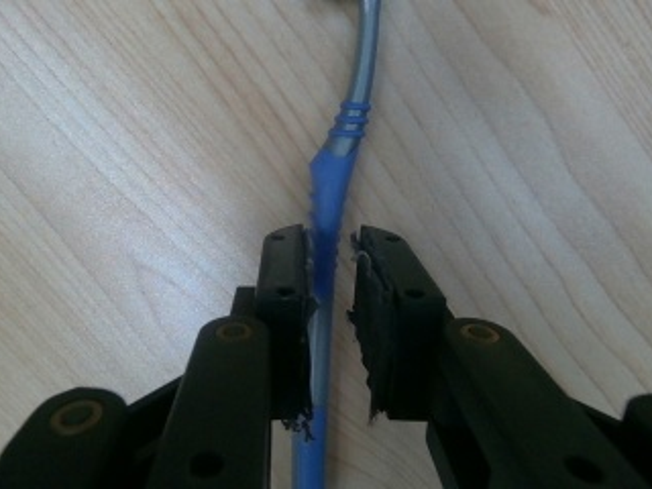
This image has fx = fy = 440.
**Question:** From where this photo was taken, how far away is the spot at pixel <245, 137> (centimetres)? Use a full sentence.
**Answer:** The photo places the spot at pixel <245, 137> at a depth of 11.8cm.

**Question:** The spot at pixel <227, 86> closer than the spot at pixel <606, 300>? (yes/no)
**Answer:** yes

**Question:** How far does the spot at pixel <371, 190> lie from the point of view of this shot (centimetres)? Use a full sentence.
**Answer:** Relative to the camera, the spot at pixel <371, 190> sits at a depth of 12.4cm.

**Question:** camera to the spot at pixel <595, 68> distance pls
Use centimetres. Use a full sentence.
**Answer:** From the look of it, the spot at pixel <595, 68> is 12.5cm from the camera.

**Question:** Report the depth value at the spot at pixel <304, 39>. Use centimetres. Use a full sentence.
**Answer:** The z-distance from the camera to the spot at pixel <304, 39> is 11.6cm.

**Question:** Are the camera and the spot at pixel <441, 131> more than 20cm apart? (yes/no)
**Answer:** no

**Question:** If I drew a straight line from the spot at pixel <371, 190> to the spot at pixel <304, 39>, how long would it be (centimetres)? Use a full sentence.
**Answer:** The segment joining the spot at pixel <371, 190> and the spot at pixel <304, 39> has a length of 4.4cm.

